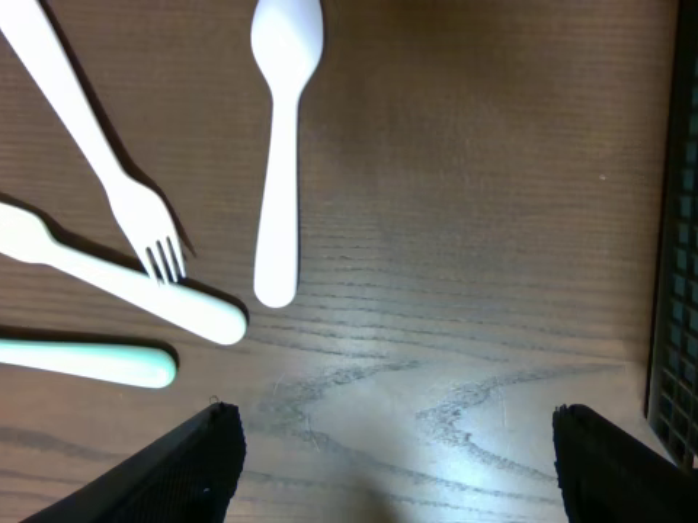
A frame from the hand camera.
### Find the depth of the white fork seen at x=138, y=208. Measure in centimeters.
Around 23.4 centimeters.

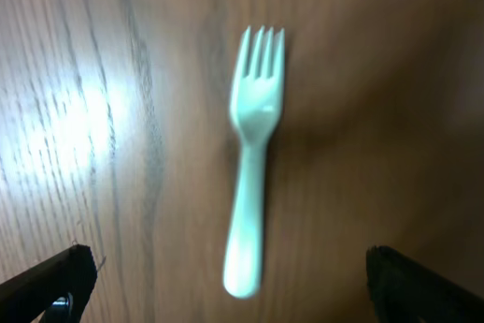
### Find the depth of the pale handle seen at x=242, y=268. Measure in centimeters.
Around 19.4 centimeters.

